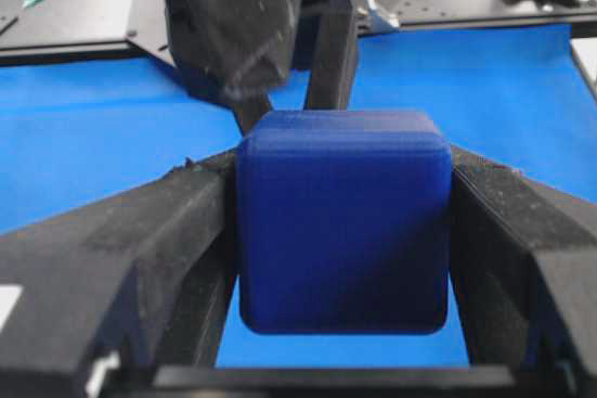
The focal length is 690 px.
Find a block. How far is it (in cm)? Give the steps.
Location: (344, 219)
Opposite edges: (237, 221), (448, 221)
Size in pixels = 448 - 237 = 211 px
True size: about 4.4 cm
Distance from the camera = focal length * true size / size in pixels = 690 * 4.4 / 211 = 14.4 cm
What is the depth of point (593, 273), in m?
0.088
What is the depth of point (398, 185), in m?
0.142
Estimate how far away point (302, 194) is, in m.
0.143
